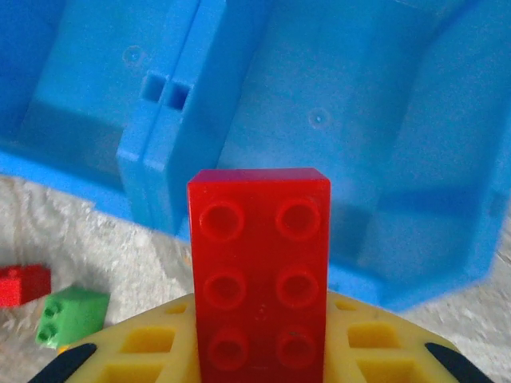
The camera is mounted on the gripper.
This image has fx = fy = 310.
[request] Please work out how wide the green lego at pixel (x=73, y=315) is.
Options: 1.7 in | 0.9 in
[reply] 1.7 in
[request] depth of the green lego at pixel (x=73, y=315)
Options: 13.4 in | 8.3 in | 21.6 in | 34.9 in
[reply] 8.3 in
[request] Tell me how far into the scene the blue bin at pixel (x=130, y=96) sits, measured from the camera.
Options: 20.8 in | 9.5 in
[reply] 9.5 in
